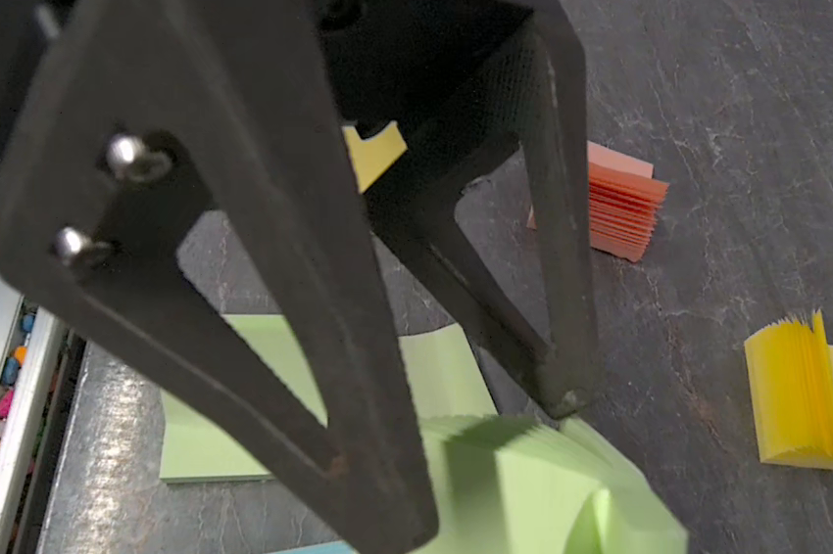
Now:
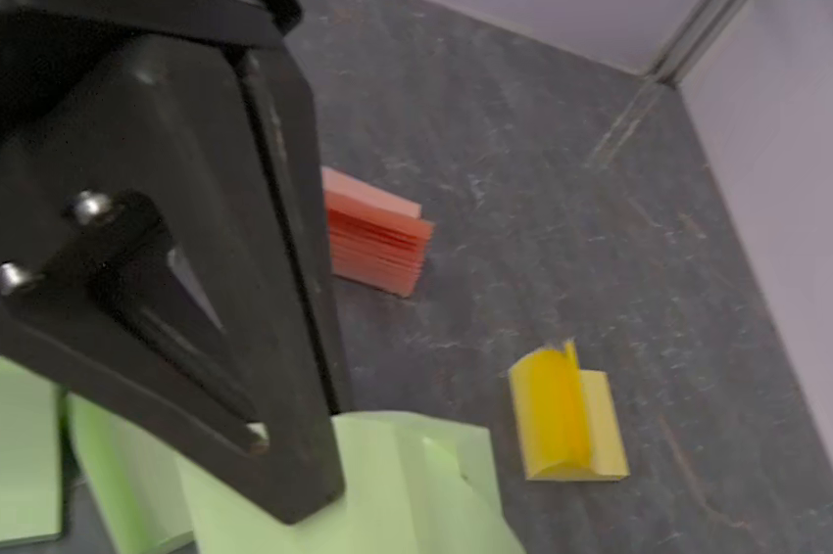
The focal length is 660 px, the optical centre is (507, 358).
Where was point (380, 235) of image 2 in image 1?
[611, 197]
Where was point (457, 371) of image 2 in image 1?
[687, 341]
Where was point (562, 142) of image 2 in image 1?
[816, 85]
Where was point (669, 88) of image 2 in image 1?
out of view
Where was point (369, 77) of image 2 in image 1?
[604, 33]
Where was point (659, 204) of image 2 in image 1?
out of view
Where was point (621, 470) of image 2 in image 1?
out of view
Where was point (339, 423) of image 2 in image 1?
moved
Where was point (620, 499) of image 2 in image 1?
out of view
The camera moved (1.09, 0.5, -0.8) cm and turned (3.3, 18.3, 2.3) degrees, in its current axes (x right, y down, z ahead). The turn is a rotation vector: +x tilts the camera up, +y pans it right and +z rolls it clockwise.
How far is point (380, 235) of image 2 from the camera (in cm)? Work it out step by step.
Same point in image 1: (611, 197)
Lens distortion: small, but non-square pixels can throw off triangulation
Estimated depth ≈ 41.8 cm
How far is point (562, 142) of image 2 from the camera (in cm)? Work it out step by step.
Same point in image 1: (816, 85)
Lens distortion: small, but non-square pixels can throw off triangulation
Estimated depth ≈ 62.7 cm
